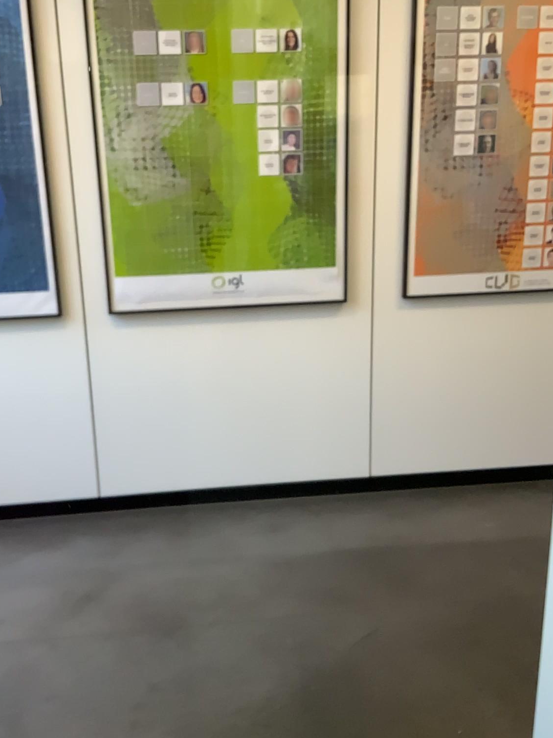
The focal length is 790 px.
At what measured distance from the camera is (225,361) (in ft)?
10.0

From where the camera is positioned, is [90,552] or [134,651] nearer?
[90,552]

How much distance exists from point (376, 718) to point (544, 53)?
2.31 m

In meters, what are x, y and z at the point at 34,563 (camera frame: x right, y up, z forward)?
(-0.27, -0.21, 0.88)

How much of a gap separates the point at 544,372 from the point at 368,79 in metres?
1.40

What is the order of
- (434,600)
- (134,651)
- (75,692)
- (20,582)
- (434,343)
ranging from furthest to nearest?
(434,343) > (434,600) > (134,651) > (75,692) > (20,582)

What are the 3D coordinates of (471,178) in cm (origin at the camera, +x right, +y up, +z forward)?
(74, 72, 298)

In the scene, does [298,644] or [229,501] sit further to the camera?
[229,501]

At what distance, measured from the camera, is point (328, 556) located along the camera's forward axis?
9.62 ft

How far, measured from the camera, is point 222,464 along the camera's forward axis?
3.17 m

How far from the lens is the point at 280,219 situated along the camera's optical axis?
2928 millimetres

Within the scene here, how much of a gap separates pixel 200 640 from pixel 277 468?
0.93 meters

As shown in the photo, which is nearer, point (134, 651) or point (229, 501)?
point (134, 651)

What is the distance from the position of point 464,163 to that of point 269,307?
0.91m

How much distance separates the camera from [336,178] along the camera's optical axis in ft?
9.50

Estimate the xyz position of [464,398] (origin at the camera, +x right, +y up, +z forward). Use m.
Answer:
(0.78, -0.12, 3.31)

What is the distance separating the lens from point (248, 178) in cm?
286

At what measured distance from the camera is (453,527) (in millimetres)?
3116

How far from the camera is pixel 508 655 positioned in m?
2.42

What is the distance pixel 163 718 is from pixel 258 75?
6.82ft

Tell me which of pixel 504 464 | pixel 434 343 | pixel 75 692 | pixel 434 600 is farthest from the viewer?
pixel 504 464

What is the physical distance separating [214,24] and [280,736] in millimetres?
2240

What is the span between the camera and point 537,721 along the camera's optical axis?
1.22 metres
